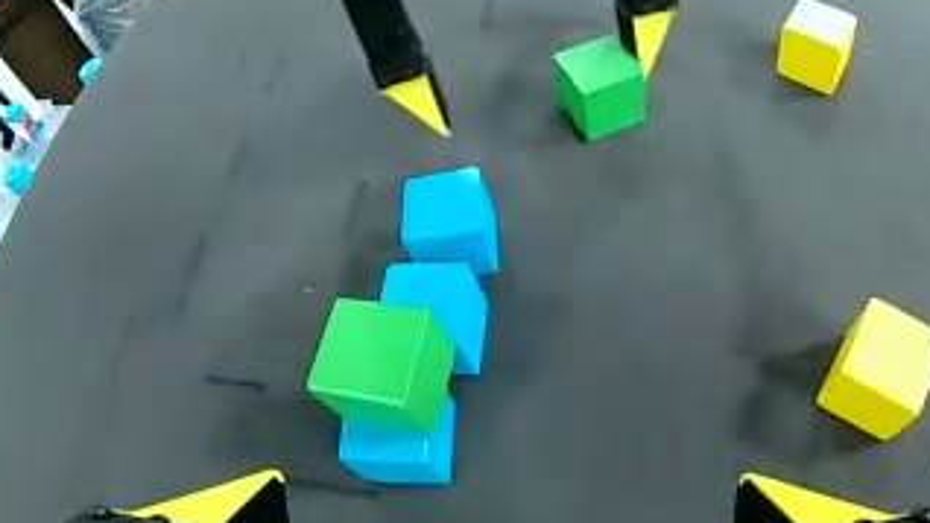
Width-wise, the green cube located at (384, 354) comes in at thirty-nine millimetres.
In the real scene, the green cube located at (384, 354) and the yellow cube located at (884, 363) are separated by one hundred forty-nine millimetres, point to point.
